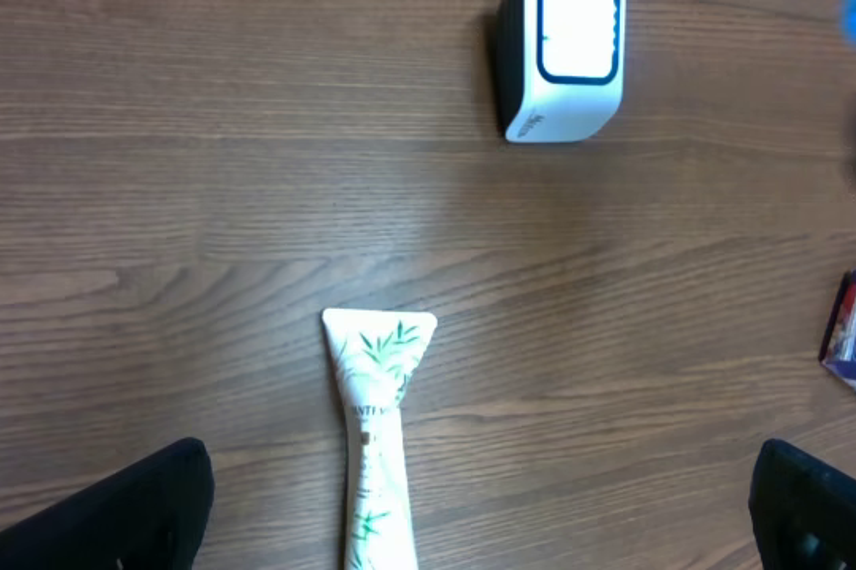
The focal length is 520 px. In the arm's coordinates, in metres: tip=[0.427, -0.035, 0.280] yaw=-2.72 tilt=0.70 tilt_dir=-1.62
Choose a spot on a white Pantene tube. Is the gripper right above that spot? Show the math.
White Pantene tube: at (378, 339)
Going straight down, the gripper lands at: (326, 393)
Error right in the image ≈ 0.032 m
Error up in the image ≈ 0.037 m
Image right, in the arm's axes = (cos(yaw), sin(yaw)) = (cos(-2.72), sin(-2.72)) = (-0.912, -0.409)
Image up, in the arm's axes = (-sin(yaw), cos(yaw)) = (0.409, -0.912)
Move = error right · image right + error up · image up = 0.032 · (-0.912, -0.409) + 0.037 · (0.409, -0.912) = (-0.014, -0.047) m
Goal = tip + move = (0.427, -0.035) + (-0.014, -0.047) = (0.413, -0.082) m
Distance to move = √((-0.014)² + (-0.047)²) = 0.049 m
Lined up (within 0.02 m)? 0.049 ≥ 0.02, so no
